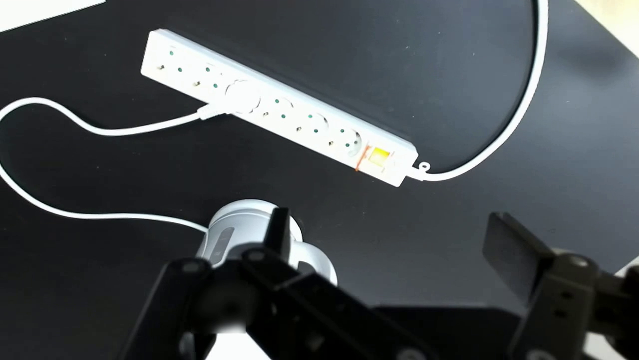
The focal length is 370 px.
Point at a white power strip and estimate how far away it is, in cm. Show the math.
Location: (182, 65)
Opposite edges: (145, 49), (411, 171)
Span in pixels = √((411 − 145)² + (171 − 49)²) = 293 px
Real span ≈ 32.9 cm
Distance from the camera = focal length × real span / span in pixels = 370 × 32.9 / 293 = 41.5 cm
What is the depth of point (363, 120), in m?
0.453
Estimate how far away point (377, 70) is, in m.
0.428
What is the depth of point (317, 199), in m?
0.505
